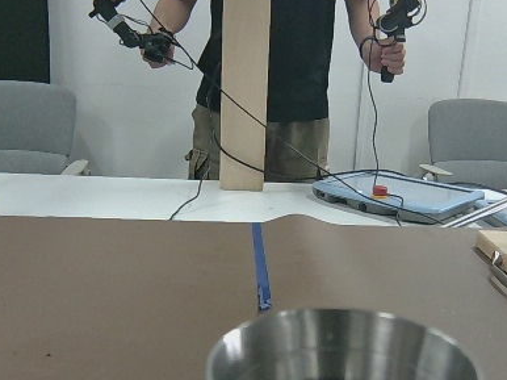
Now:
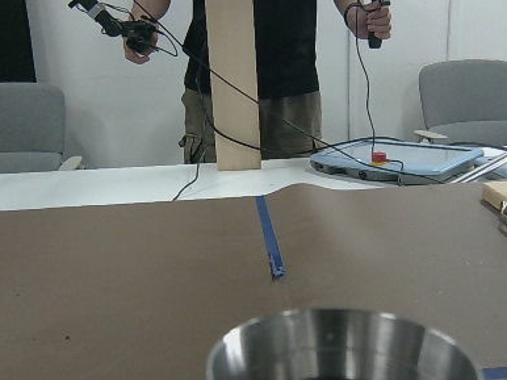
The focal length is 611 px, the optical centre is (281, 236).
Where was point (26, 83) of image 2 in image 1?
[40, 84]
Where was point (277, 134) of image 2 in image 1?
[283, 158]
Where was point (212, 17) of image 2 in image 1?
[228, 38]
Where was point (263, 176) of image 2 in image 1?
[264, 199]
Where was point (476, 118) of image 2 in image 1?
[481, 158]
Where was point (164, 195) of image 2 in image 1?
[164, 211]
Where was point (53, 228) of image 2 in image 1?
[48, 237]
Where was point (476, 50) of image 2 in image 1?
[487, 90]
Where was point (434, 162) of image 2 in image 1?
[434, 200]
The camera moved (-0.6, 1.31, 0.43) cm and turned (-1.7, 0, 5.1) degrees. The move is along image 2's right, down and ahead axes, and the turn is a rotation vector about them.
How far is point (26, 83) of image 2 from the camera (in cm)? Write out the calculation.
Same point in image 1: (40, 84)
Lens distortion: small
With the camera's turn undone = (40, 84) rotated by (1.7, 0, -5.1) degrees = (25, 87)
Parallax in y = 87 - 83 = 4 px, too small to triangulate
Depth by eye ~ 218.1 cm
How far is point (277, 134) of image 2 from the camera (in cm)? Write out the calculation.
Same point in image 1: (283, 158)
Lens distortion: small
With the camera's turn undone = (283, 158) rotated by (1.7, 0, -5.1) degrees = (275, 140)
Parallax in y = 140 - 134 = 6 px, too small to triangulate
Depth by eye ~ 166.4 cm
